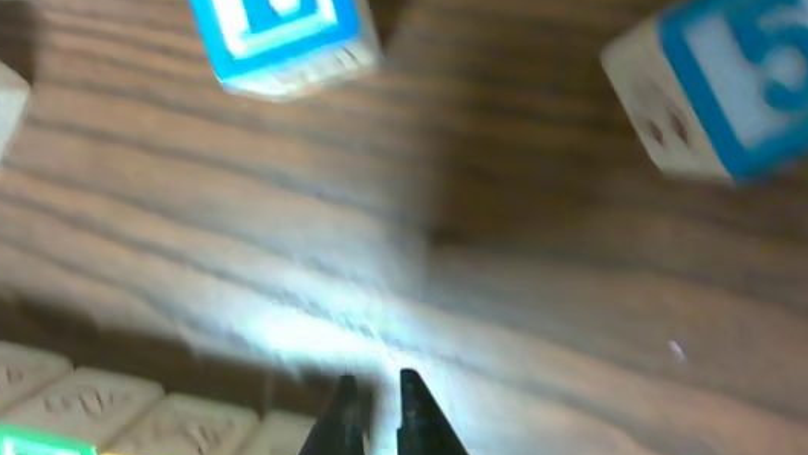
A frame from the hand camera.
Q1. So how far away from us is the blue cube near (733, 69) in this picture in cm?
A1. 8.0

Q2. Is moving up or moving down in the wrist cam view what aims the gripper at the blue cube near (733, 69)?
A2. up

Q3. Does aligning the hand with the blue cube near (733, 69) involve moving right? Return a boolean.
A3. True

